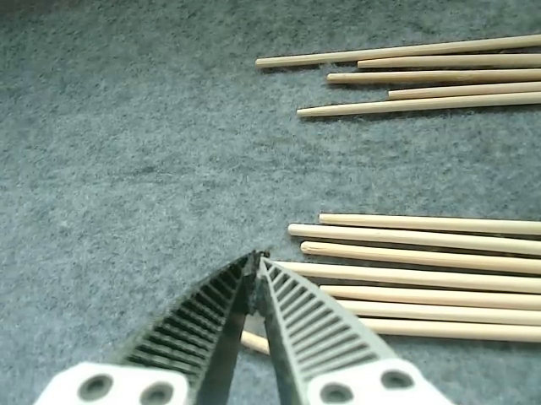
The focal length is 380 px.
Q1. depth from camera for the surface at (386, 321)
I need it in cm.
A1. Approximately 15.6 cm.

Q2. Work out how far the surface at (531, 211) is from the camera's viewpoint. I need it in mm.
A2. Maybe 165 mm.

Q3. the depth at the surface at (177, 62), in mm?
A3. That's 269 mm.

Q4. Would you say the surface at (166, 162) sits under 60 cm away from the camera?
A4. Yes

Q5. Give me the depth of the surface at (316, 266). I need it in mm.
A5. The camera is 173 mm from the surface at (316, 266).

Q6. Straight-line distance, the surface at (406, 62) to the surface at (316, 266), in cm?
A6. About 12.8 cm, straight-line.

